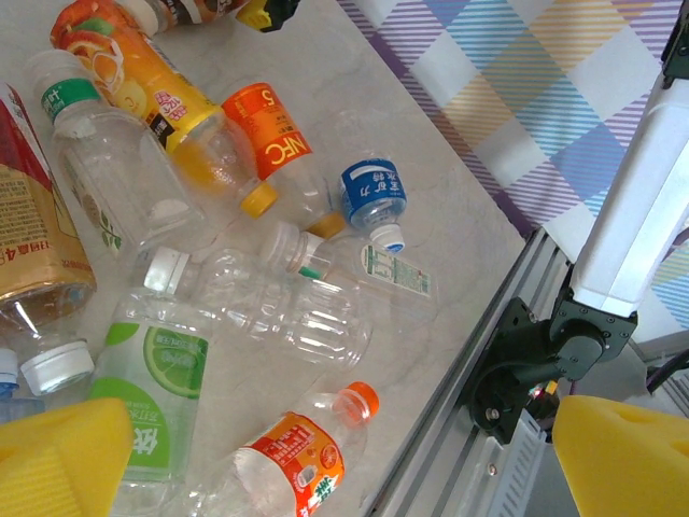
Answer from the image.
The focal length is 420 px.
> From the camera, how far is pixel x=424, y=288? Tell me briefly.
Roughly 382 millimeters.
> What's the z-distance of pixel x=208, y=287 from the camera? Tell me briefly.
Roughly 285 millimeters.
> Depth estimate for pixel x=125, y=204, please. Tell me briefly.
It's roughly 264 millimeters from the lens.
> Find the depth of pixel x=497, y=96. Tell me briefly.
That's 667 millimeters.
> Estimate the real-world distance between pixel x=364, y=137 and pixel x=497, y=96. Tell me briefly.
276 millimeters or so.
> From this vantage point, how far off is pixel x=364, y=137? Tell me briefly.
Close to 536 millimeters.
